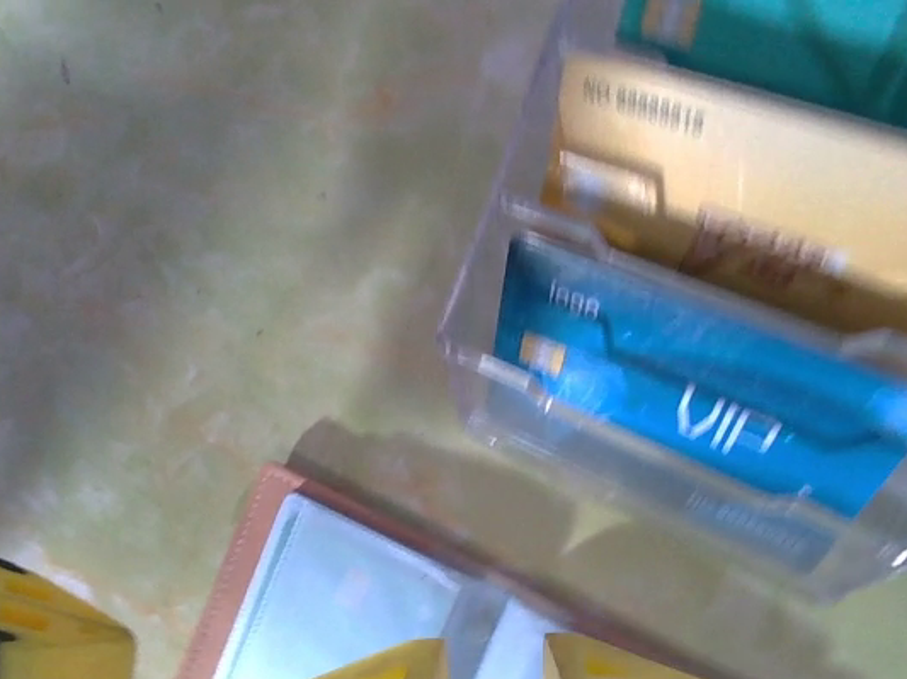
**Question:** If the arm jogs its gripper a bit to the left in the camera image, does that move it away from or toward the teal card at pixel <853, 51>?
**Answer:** away from

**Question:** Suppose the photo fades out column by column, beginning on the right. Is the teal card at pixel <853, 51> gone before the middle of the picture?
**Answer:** yes

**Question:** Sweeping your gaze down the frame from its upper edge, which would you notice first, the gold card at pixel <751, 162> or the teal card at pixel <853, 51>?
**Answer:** the teal card

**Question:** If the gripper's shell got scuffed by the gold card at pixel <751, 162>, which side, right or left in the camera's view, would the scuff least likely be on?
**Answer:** left

